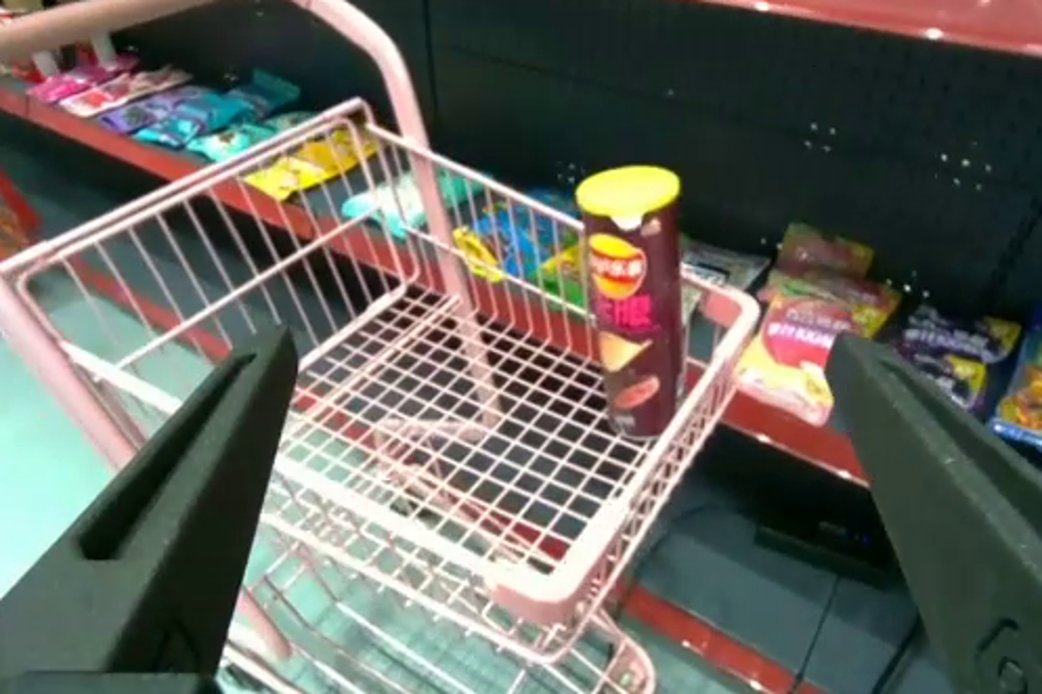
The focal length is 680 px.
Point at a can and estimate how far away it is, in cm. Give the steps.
Position in the image: (634, 336)
Endpoints: (626, 166), (638, 436)
Size in the image = √((638 − 626)² + (436 − 166)²) = 270 px
Actual size ≈ 21.0 cm
Depth = focal length × actual size ÷ size in the image = 680 × 21.0 ÷ 270 = 52.9 cm
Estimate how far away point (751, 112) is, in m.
0.840
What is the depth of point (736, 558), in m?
1.028
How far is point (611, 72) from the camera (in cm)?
90.8
